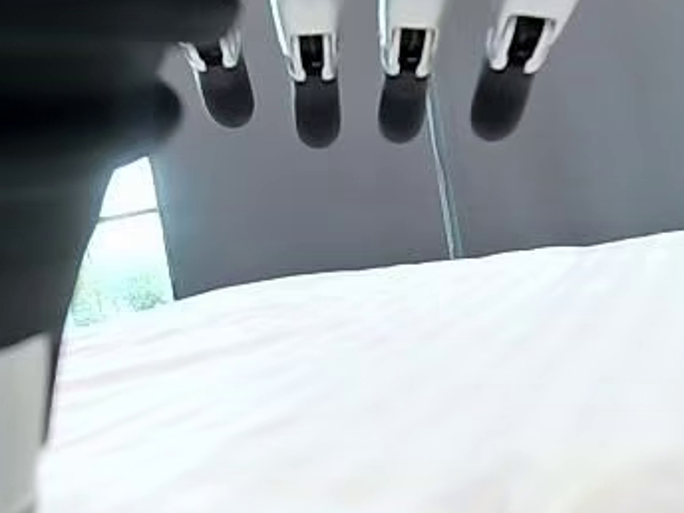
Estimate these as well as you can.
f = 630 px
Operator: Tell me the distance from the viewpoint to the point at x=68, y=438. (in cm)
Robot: 34.2 cm from the camera.
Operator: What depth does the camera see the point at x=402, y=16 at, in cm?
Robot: It's 15.5 cm away.
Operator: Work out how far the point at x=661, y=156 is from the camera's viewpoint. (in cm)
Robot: It's 109.0 cm away.
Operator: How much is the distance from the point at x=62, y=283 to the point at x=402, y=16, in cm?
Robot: approx 11.9 cm
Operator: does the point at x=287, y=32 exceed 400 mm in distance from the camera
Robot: no
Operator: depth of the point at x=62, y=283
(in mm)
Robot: Looks like 65 mm.
